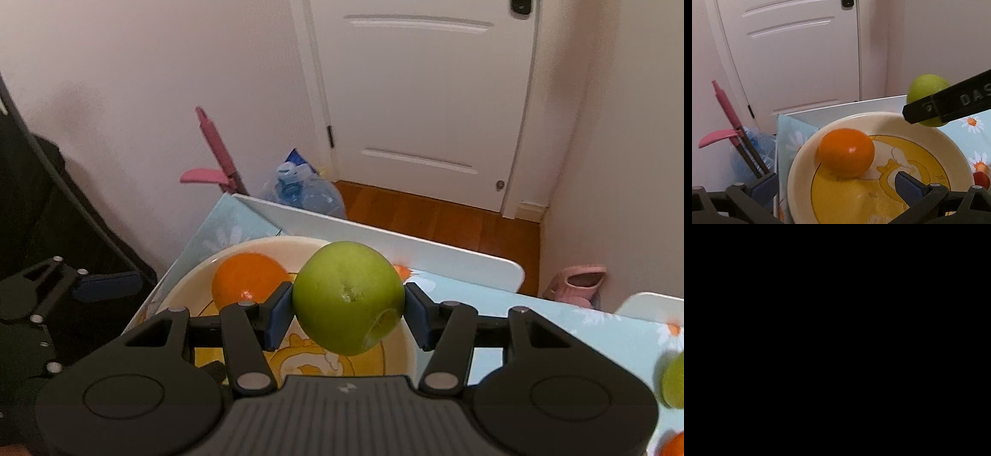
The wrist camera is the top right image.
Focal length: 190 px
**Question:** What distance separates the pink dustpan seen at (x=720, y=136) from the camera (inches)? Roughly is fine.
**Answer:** 14 inches

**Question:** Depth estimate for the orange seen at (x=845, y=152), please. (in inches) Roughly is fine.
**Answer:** 8 inches

